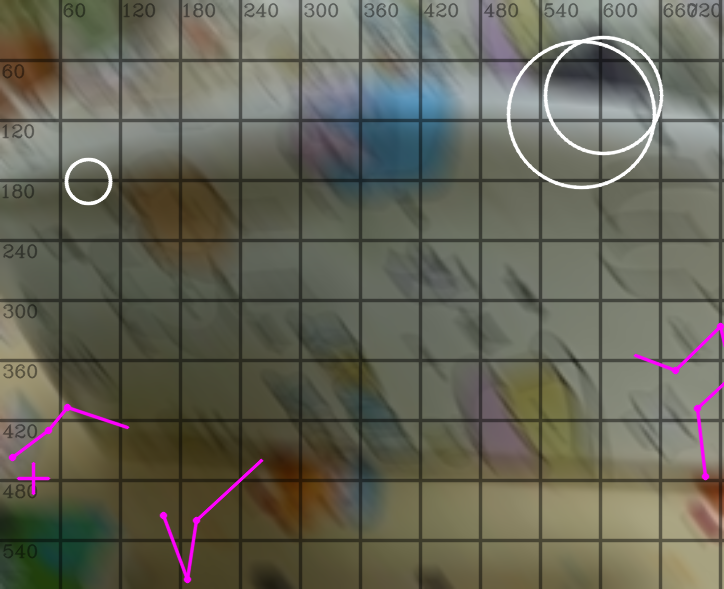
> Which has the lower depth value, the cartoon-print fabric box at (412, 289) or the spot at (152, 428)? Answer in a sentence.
The cartoon-print fabric box at (412, 289) is in front.
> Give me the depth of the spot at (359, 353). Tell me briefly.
5.4 inches from the camera.
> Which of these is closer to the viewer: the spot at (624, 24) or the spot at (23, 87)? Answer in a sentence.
The spot at (624, 24) sits closer.
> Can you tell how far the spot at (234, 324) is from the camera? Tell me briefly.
5.3 inches or so.
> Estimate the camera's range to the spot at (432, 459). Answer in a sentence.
I'd say 6.1 inches.
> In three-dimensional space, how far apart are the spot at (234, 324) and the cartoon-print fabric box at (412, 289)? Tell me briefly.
1.5 inches
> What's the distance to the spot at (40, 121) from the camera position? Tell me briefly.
6.1 inches, roughly.
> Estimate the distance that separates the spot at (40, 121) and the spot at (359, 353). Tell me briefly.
About 4.2 inches apart.
